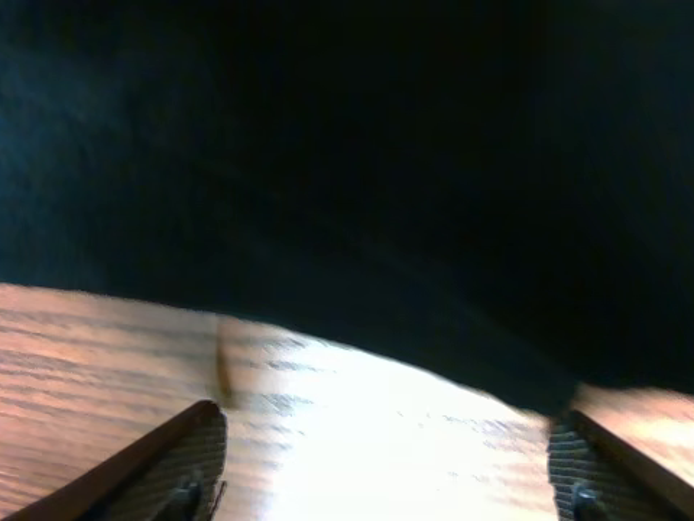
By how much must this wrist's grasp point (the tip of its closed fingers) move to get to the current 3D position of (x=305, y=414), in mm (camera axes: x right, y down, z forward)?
(-17, -1, 6)

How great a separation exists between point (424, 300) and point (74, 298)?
0.068m

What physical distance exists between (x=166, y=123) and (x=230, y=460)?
3.01 inches

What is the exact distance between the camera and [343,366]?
3.70 inches

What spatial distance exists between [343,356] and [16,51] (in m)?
0.075

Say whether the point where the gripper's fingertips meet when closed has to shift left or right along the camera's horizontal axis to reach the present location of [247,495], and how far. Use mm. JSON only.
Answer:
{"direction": "left", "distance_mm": 32}

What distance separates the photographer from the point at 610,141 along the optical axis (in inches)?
2.75

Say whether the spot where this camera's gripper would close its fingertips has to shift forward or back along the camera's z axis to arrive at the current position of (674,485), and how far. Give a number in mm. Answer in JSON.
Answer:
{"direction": "back", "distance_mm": 36}

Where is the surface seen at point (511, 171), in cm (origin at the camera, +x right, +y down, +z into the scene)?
(2.7, -1.5, 7.5)

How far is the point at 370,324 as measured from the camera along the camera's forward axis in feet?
0.294

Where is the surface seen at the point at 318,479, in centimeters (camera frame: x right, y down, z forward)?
(-0.6, 5.2, 11.2)

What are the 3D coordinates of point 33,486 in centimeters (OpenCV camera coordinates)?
(-8.1, 5.9, 12.9)

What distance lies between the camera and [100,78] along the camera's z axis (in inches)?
3.15

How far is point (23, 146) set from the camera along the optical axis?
0.086 m

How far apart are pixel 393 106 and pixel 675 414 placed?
81 millimetres

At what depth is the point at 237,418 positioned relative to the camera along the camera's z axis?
0.105 meters

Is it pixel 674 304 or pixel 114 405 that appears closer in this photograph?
pixel 674 304

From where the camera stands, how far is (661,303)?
0.078 m

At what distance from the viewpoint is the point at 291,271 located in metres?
0.088

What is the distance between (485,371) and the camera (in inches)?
3.55

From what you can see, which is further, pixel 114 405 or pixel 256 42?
pixel 114 405

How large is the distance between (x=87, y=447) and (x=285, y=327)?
0.064 m

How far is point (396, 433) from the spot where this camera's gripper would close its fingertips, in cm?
0.7

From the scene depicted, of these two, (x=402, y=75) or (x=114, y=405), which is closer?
(x=402, y=75)

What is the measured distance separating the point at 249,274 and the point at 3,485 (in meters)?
0.100
